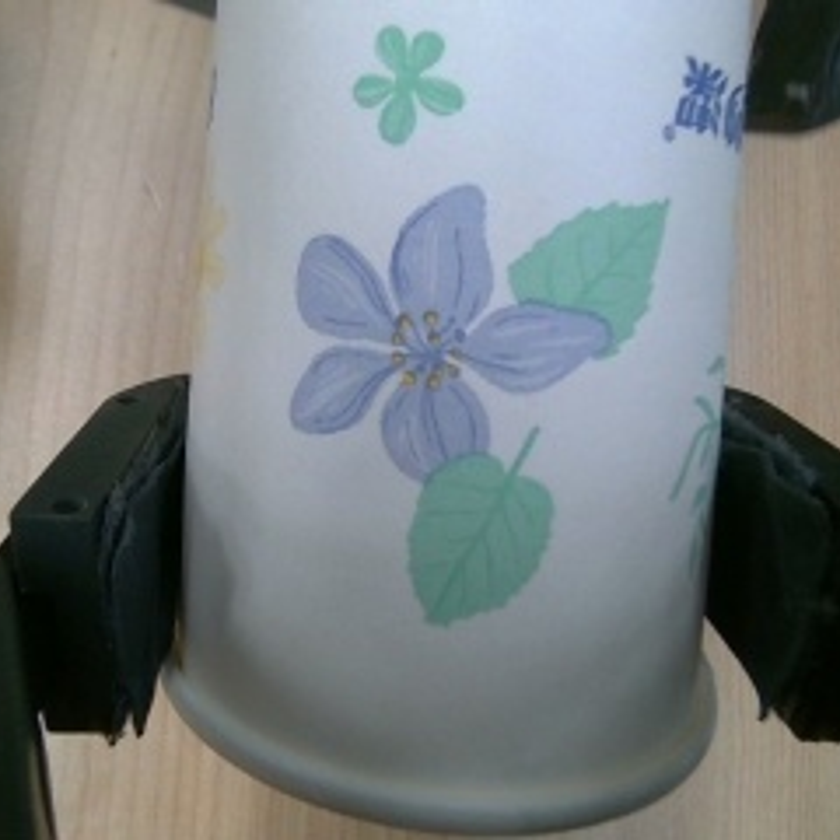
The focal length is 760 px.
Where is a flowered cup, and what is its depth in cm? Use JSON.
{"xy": [477, 152], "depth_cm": 6.4}
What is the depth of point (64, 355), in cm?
18.4
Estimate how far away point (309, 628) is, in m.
0.07
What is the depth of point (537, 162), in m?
0.06
